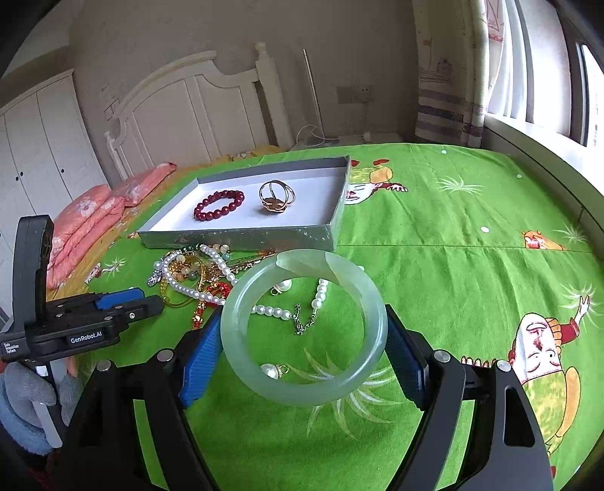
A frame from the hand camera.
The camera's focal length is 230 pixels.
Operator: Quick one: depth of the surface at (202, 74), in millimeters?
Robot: Somewhere near 883 millimeters.
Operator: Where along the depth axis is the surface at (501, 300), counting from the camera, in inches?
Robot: The camera is 5.1 inches from the surface at (501, 300).
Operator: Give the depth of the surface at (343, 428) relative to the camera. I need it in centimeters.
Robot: 10.3 centimeters or so.
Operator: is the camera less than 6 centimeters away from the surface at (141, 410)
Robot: no
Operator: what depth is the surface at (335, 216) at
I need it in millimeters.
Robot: Depth: 203 millimeters.
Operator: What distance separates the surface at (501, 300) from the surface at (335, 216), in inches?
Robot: It's about 6.3 inches.
